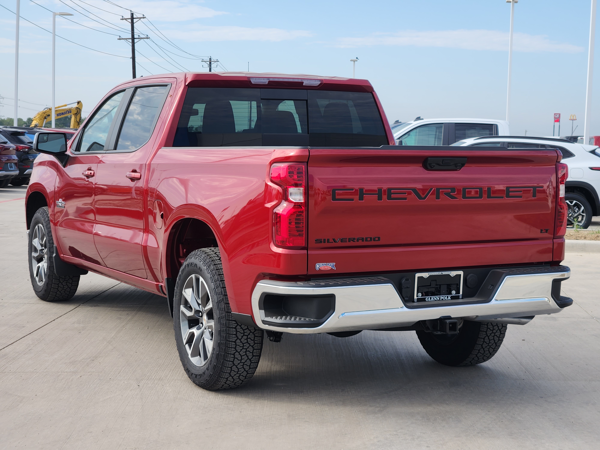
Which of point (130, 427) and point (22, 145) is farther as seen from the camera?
point (22, 145)

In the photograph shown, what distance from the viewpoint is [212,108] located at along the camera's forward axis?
498 centimetres

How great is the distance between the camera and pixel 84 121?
20.1 feet

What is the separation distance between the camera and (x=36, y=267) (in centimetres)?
673

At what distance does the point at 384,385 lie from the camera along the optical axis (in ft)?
14.4

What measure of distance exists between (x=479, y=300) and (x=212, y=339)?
1.60 m

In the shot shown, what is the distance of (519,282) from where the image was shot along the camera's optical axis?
12.6ft

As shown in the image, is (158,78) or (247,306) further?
(158,78)

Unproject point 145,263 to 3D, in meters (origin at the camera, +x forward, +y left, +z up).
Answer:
(4.87, 1.12, -0.28)

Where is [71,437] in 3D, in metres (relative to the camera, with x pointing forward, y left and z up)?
(3.47, 1.18, -1.10)

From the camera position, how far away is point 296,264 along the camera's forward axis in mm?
3432

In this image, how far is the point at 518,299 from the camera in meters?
3.86

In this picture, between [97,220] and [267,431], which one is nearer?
[267,431]

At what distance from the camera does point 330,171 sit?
3.44 m

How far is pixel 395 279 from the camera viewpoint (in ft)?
12.0

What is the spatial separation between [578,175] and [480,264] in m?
10.0

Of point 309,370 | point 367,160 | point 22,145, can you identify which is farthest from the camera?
point 22,145

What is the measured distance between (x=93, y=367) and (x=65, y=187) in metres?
2.06

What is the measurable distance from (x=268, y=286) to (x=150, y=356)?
5.97 feet

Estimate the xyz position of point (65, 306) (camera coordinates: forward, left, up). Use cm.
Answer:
(652, 228, -79)

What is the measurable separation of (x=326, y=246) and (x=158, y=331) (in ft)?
8.70

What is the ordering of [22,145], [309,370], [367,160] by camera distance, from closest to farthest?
1. [367,160]
2. [309,370]
3. [22,145]

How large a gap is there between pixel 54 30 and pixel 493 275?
48.6m
